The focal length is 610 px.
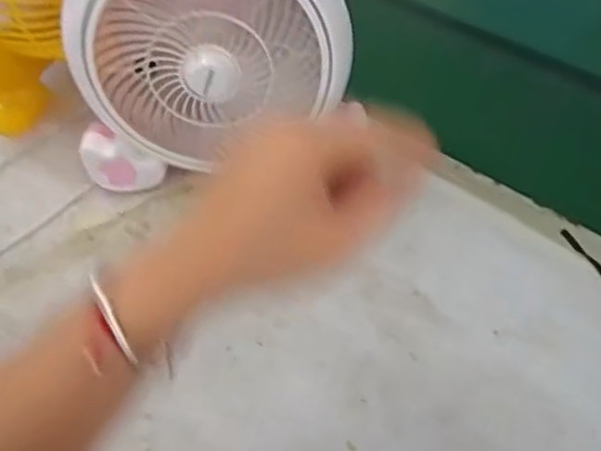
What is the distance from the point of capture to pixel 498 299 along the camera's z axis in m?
0.47

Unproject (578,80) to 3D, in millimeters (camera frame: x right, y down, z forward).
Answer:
(371, -194, 797)

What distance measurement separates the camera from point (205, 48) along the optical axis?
46.5 cm

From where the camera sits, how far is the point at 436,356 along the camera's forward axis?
17.52 inches

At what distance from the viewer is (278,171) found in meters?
0.27

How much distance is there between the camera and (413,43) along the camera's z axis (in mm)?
816

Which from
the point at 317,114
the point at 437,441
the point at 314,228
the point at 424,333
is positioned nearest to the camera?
the point at 314,228

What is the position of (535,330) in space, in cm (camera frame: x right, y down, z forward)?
(17.6, 7.9, 44.9)

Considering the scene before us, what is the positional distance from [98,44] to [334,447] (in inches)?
13.35

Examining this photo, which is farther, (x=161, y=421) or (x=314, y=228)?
(x=161, y=421)

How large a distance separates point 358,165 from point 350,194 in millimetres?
14

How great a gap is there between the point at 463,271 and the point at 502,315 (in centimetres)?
4.7

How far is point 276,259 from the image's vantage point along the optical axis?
0.28 meters

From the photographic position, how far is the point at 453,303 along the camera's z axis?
0.47 meters

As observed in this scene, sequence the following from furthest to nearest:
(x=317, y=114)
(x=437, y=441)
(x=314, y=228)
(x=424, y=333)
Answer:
1. (x=317, y=114)
2. (x=424, y=333)
3. (x=437, y=441)
4. (x=314, y=228)

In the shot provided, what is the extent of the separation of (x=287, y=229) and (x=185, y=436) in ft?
0.71

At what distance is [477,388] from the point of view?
426 mm

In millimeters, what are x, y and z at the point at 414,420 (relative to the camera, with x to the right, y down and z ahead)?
(78, 134, 416)

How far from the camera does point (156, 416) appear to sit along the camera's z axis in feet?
1.41

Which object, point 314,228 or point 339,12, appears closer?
point 314,228

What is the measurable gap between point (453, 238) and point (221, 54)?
0.778 feet

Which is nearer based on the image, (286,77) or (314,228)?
(314,228)

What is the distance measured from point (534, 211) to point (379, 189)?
11.91 inches
